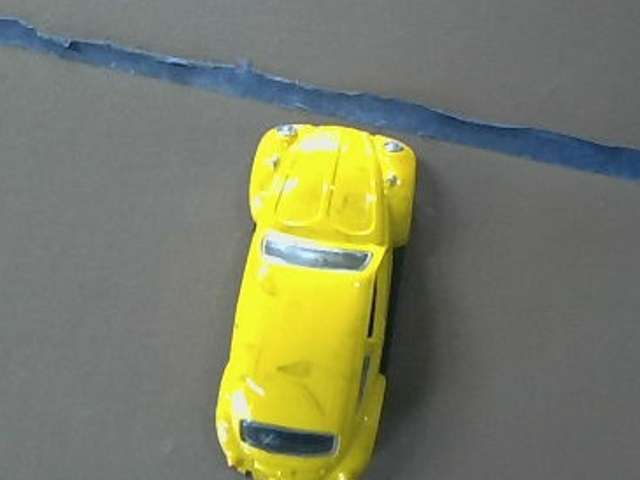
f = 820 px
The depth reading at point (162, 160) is 26.3 cm.
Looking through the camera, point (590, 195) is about 24.6 cm away.
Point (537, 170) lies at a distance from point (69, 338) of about 15.6 cm.
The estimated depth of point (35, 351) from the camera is 26.9 cm.
